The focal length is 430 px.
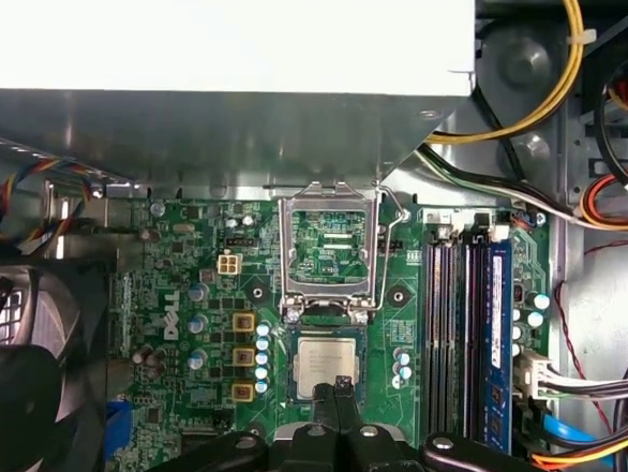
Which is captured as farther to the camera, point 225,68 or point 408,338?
point 408,338

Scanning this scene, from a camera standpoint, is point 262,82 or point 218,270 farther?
point 218,270

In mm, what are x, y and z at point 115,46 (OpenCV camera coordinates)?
(-42, -40, 88)

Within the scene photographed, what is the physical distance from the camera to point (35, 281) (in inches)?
5.72

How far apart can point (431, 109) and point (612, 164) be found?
0.384ft

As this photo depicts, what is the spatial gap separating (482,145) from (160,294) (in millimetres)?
197

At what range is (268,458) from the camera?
10.1 cm

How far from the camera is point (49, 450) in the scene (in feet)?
0.507

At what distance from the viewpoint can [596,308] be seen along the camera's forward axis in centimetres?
23.7

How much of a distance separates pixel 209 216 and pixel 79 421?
0.111m

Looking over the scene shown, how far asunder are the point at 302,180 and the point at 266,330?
3.11 inches

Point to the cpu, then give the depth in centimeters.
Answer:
[326,366], 22.0 centimeters

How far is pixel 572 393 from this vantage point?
0.619ft

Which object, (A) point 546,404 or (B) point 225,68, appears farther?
(A) point 546,404

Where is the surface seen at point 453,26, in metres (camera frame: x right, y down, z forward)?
(0.029, -0.043, 0.087)

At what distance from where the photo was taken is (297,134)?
122 millimetres

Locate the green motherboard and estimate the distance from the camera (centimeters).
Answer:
(182,295), 22.8 centimeters

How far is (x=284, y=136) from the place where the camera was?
125 mm

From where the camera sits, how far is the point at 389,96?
0.088 metres
